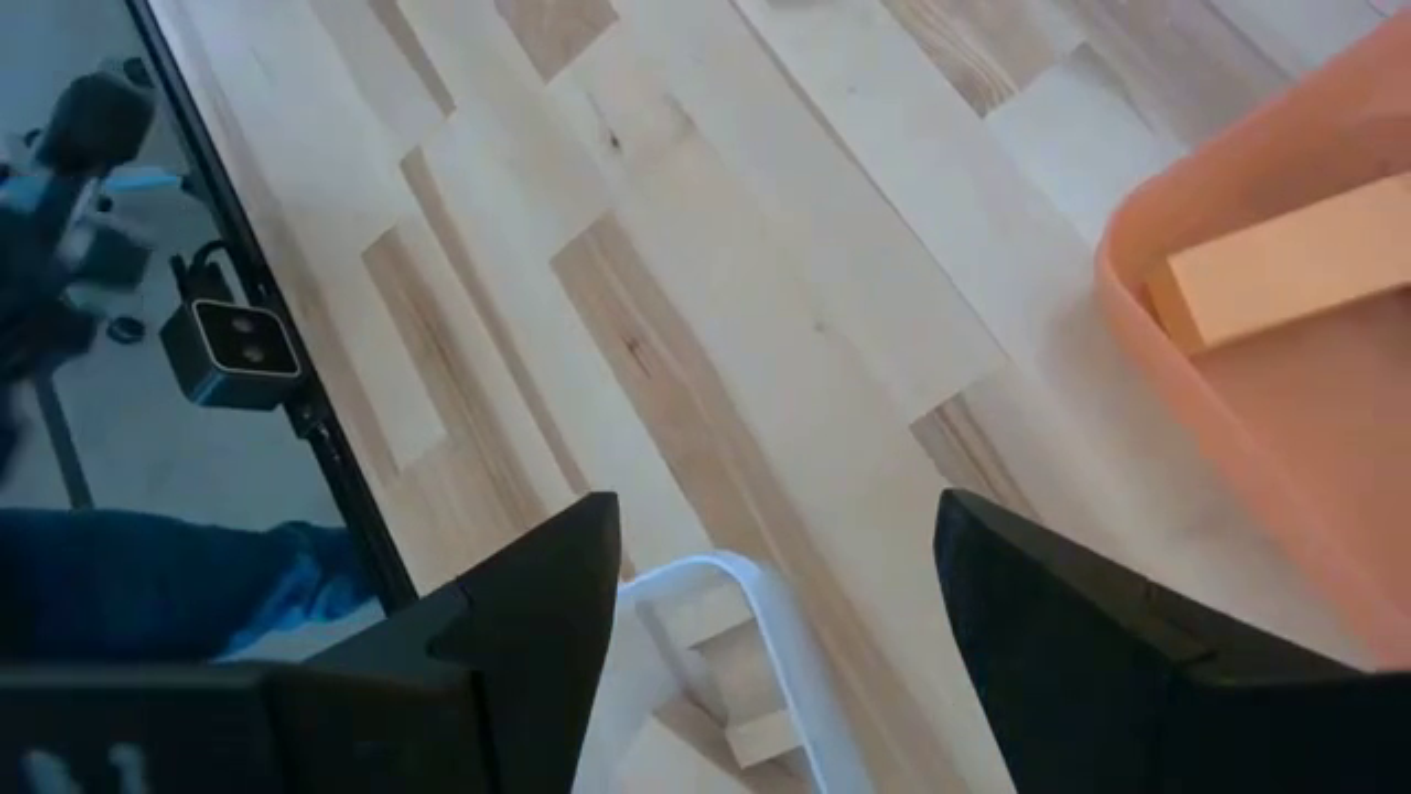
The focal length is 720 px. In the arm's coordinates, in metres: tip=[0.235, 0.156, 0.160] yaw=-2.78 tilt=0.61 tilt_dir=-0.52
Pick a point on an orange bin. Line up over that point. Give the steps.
Orange bin: pixel (1290, 400)
Where the gripper would land: (931, 496)
Offset right in the picture ~ 0.113 m
Offset up in the picture ~ 0.032 m
Picture right, in the arm's axes = (cos(yaw), sin(yaw)) = (cos(-2.78), sin(-2.78)) = (-0.935, -0.354)
Picture up, in the arm's axes = (-sin(yaw), cos(yaw)) = (0.354, -0.935)
Move = offset right * picture right + offset up * picture up = 0.113 * (-0.935, -0.354) + 0.032 * (0.354, -0.935) = (-0.094, -0.070) m
Goal = tip + move = (0.235, 0.156) + (-0.094, -0.070) = (0.141, 0.086) m
Length of the move = sqrt((-0.094)**2 + (-0.070)**2) = 0.117 m
Lined up before moving (within 0.02 m)? 0.117 >= 0.02, so no
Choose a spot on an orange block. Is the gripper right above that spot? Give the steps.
Orange block: pixel (1319, 256)
Where the gripper would land: (931, 496)
Offset right in the picture ~ 0.116 m
Offset up in the picture ~ 0.073 m
Picture right, in the arm's axes = (cos(yaw), sin(yaw)) = (cos(-2.78), sin(-2.78)) = (-0.935, -0.354)
Picture up, in the arm's axes = (-sin(yaw), cos(yaw)) = (0.354, -0.935)
Move = offset right * picture right + offset up * picture up = 0.116 * (-0.935, -0.354) + 0.073 * (0.354, -0.935) = (-0.083, -0.109) m
Goal = tip + move = (0.235, 0.156) + (-0.083, -0.109) = (0.152, 0.047) m
Length of the move = sqrt((-0.083)**2 + (-0.109)**2) = 0.137 m
Lined up (within 0.02 m)? 0.137 >= 0.02, so no
